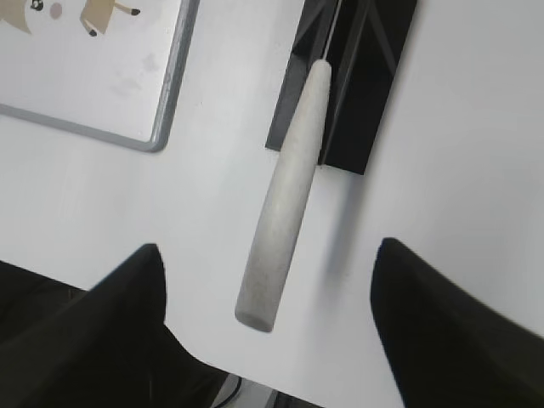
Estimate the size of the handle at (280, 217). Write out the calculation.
True size ≈ 12.3 cm
Edges: (252, 326), (323, 59)
Size in the image = √((323 − 252)² + (326 − 59)²) = 276 px
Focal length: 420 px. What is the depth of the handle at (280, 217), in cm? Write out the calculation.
Distance = focal length × true size ÷ size in the image = 420 × 12.3 ÷ 276 = 18.7 cm
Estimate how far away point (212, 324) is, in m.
0.350
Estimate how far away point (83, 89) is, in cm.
34.2
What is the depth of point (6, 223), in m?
0.368
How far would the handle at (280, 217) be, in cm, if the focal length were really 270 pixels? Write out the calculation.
Distance = focal length × true size ÷ size in the image = 270 × 12.3 ÷ 276 = 12.0 cm
